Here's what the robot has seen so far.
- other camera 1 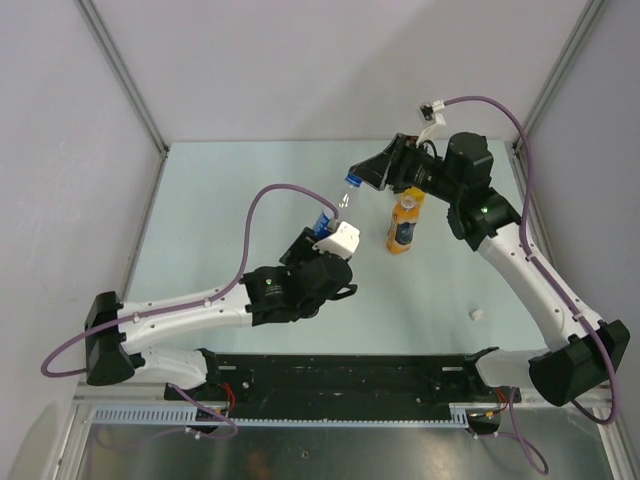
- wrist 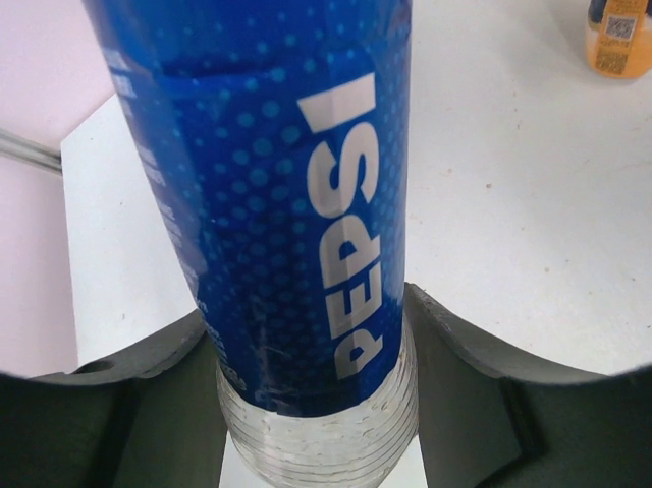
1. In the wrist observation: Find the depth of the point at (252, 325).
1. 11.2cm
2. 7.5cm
2
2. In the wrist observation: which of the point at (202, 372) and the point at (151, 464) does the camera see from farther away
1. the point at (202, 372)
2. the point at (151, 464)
1
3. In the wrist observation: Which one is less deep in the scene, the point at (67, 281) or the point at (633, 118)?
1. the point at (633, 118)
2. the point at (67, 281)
1
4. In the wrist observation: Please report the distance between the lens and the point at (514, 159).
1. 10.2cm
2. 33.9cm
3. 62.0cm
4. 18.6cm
2
